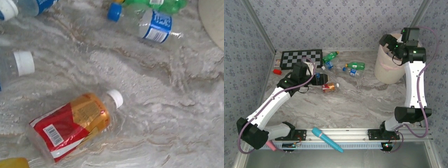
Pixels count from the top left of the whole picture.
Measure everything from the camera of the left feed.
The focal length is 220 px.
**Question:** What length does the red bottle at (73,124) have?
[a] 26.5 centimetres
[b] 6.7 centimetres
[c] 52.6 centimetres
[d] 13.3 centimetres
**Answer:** [d] 13.3 centimetres

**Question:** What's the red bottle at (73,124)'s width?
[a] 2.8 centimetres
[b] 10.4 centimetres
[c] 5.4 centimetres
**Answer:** [c] 5.4 centimetres

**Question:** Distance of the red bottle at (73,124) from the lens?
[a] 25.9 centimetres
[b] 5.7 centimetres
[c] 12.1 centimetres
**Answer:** [a] 25.9 centimetres

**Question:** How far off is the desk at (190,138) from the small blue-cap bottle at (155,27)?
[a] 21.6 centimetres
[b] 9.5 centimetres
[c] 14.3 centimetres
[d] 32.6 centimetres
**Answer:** [a] 21.6 centimetres

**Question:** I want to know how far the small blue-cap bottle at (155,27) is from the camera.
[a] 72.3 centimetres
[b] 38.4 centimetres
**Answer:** [b] 38.4 centimetres

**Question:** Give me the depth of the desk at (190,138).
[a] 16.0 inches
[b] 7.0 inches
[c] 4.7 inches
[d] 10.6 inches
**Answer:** [a] 16.0 inches

